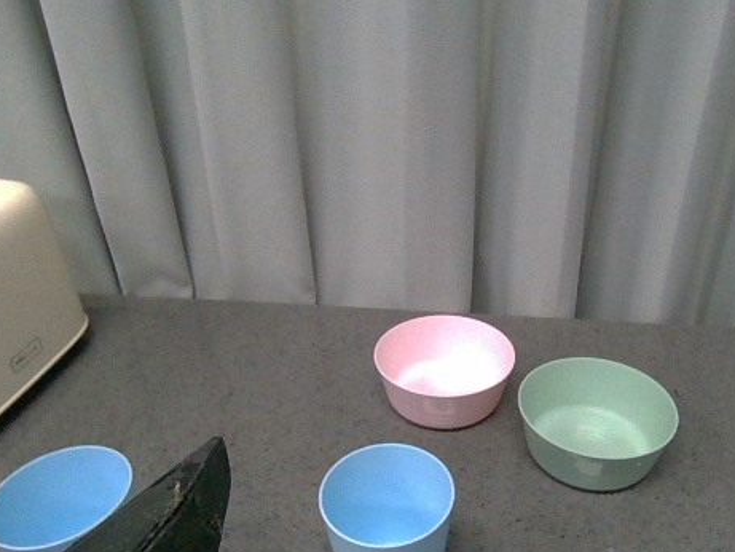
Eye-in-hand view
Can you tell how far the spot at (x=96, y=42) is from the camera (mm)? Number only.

590

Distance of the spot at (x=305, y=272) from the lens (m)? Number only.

0.708

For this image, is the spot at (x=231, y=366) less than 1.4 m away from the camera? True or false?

True.

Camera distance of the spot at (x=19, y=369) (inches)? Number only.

22.6

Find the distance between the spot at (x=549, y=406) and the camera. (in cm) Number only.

51.9

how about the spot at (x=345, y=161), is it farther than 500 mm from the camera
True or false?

True.

